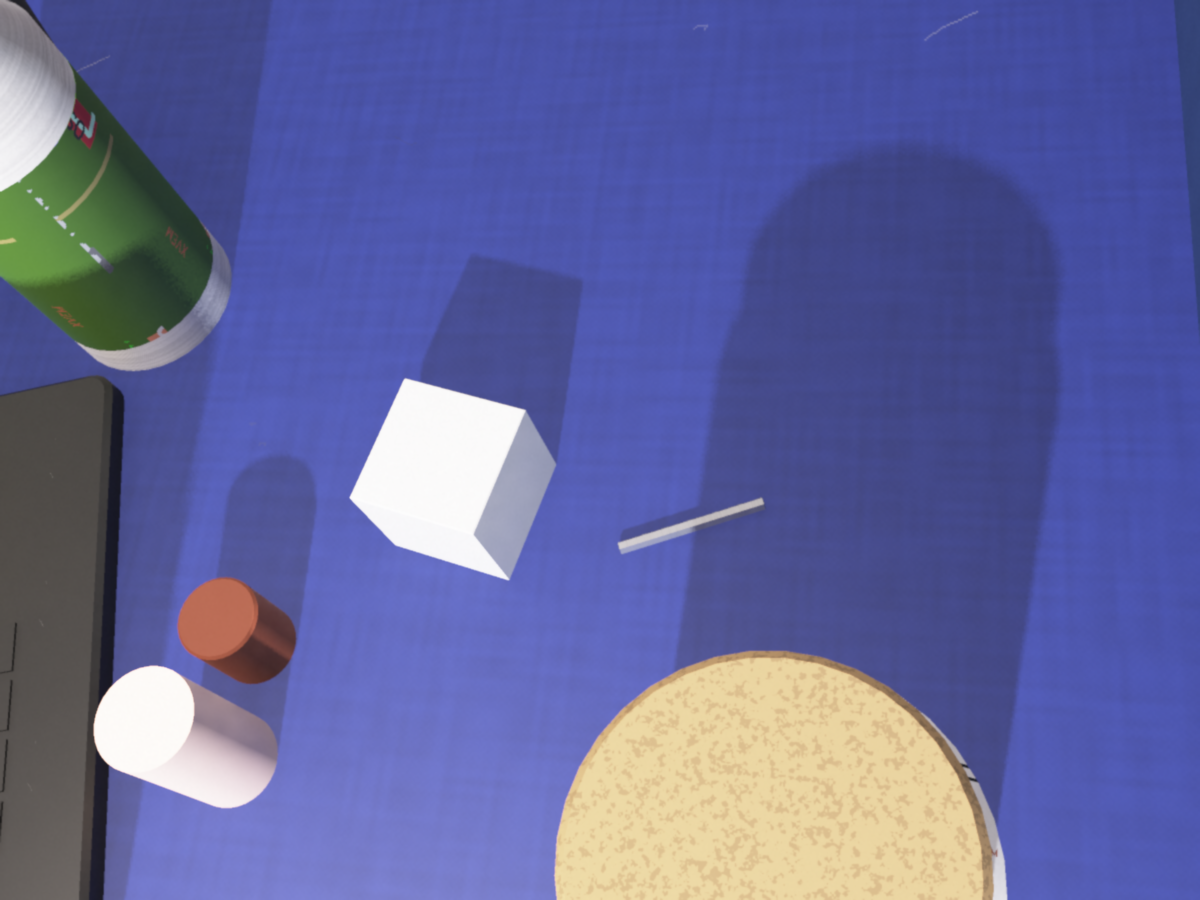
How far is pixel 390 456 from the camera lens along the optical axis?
39.3 cm

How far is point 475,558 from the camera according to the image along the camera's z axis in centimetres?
40.3

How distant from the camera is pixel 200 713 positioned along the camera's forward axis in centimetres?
36.1

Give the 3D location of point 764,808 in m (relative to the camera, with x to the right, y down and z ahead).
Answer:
(0.031, 0.069, 0.255)

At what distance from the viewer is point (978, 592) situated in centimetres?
38.3

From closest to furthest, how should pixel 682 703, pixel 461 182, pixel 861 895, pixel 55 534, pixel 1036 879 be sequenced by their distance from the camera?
1. pixel 861 895
2. pixel 682 703
3. pixel 1036 879
4. pixel 55 534
5. pixel 461 182

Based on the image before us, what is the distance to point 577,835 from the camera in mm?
259

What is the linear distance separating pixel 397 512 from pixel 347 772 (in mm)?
81

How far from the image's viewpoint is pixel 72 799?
40.0 cm

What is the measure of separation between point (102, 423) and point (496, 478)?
15.8cm

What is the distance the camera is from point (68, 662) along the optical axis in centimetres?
41.9

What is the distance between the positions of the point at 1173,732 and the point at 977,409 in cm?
10.8

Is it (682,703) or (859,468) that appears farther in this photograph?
(859,468)

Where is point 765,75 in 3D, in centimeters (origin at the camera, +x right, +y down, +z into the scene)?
(5.9, -13.3, 47.4)

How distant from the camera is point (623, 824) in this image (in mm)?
259

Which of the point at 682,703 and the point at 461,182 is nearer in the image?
the point at 682,703

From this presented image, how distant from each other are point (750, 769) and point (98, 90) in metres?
0.418
